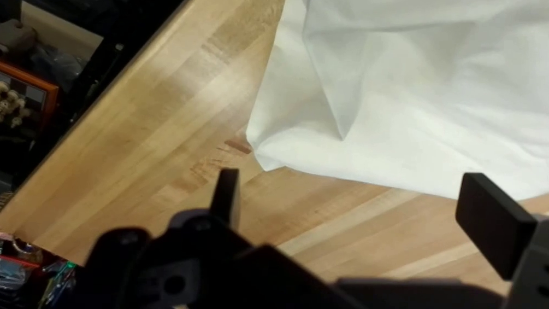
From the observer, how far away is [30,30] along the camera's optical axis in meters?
1.225

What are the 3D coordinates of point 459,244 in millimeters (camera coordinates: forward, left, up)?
(464, -213, -103)

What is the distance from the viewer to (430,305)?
88 millimetres

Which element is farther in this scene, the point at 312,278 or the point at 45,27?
the point at 45,27

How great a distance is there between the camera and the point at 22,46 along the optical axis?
3.882ft

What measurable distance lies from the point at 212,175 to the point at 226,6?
186mm

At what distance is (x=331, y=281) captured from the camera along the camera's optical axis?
0.544 metres

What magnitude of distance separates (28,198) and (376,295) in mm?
494

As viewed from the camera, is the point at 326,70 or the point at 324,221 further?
the point at 324,221

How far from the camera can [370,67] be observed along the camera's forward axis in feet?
0.691

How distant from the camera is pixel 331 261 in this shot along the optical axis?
0.511 metres

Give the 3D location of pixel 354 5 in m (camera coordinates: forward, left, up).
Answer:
(0.154, -0.031, 0.058)

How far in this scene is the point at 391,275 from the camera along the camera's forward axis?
0.522m

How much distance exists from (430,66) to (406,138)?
7.3cm

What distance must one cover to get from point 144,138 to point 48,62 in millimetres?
1057

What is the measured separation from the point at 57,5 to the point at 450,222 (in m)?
1.423

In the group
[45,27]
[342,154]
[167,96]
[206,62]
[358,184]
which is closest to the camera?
[342,154]

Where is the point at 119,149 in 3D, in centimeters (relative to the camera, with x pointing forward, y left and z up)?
(40.0, 15.4, 0.5)

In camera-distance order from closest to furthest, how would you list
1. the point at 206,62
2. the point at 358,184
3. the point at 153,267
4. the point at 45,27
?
the point at 153,267, the point at 206,62, the point at 358,184, the point at 45,27

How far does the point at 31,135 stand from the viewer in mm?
1152

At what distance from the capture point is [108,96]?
0.354 metres

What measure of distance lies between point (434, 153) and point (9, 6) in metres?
1.459

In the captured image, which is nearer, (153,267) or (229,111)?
(153,267)
